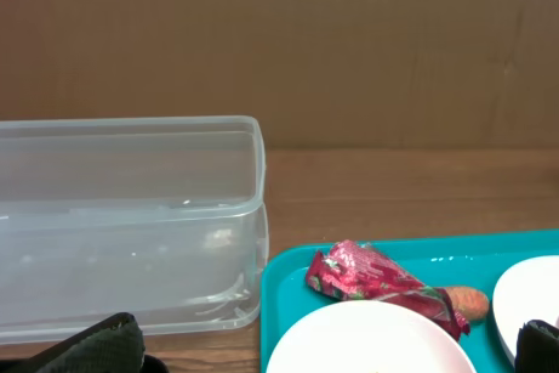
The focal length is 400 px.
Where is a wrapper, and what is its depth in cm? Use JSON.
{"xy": [369, 275], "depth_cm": 32.1}
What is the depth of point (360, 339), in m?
0.268
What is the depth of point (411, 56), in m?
0.561
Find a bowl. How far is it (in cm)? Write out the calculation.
Location: (369, 363)
Edges: (271, 357), (468, 357)
Span in pixels = 468 - 271 = 197 px
Actual span ≈ 11.6 cm
Distance from the camera = focal length × actual span / span in pixels = 400 × 11.6 / 197 = 23.6 cm
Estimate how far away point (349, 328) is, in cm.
26.8
